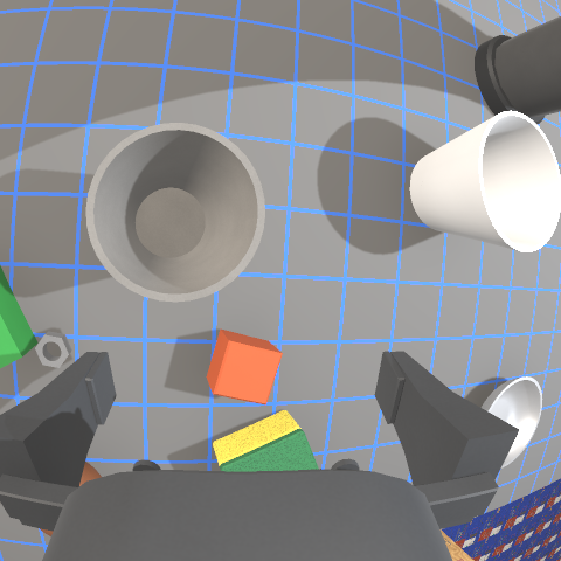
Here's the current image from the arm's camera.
What's the along-axis gap between the gripper tips and the nut, in m? Round it.

It's 0.09m.

Should you shift left or right to be lined up with the bowl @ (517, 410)?

From what I can see, right.

right of the claw: the cup @ (507, 185)? (yes/no)

Yes

In the gripper's own frame, what's the up/down move from the current aim to the cup @ (507, 185), in m? Round it.

The cup @ (507, 185) is 0.05m up.

Robot, how far forward along the gripper's pointing direction is the cup @ (507, 185) from your fingertips, in m? Round it.

0.15m along the approach axis.

